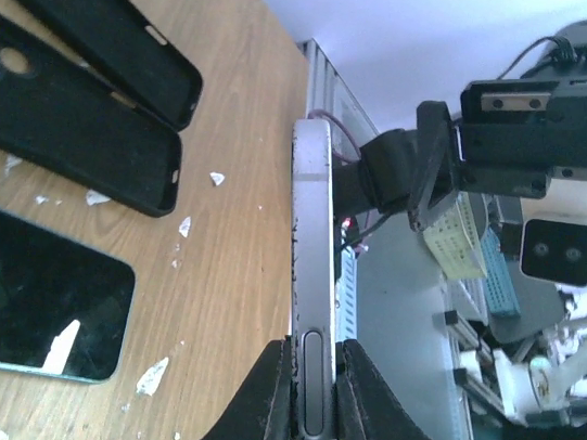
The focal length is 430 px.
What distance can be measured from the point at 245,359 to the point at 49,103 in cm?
22.5

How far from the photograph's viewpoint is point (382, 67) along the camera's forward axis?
28.51 inches

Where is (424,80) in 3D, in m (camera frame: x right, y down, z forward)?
(0.232, -0.247, 0.738)

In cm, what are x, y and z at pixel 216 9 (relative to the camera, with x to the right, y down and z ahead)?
(-8.4, -23.1, 46.4)

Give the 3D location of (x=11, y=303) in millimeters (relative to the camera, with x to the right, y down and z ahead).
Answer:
(-134, 40, 207)

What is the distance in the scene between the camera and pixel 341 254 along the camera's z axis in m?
0.522

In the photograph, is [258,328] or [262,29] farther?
[262,29]

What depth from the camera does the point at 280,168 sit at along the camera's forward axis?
0.478 metres

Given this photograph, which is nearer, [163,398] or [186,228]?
[163,398]

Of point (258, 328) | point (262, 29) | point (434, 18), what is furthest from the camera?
point (434, 18)

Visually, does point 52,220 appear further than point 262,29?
No

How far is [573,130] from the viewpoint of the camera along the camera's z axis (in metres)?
0.222

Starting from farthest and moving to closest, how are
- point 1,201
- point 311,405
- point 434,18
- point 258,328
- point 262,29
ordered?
1. point 434,18
2. point 262,29
3. point 258,328
4. point 1,201
5. point 311,405

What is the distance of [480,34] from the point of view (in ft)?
2.164

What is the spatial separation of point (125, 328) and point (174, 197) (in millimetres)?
100

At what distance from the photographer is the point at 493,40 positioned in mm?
669

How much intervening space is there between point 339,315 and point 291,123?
0.243 meters

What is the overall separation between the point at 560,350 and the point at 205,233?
313.9cm

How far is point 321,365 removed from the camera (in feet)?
0.249

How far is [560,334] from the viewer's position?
8.991 feet

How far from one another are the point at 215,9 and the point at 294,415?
1.561ft

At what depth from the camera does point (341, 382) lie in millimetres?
77

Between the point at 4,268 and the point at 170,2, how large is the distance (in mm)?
295
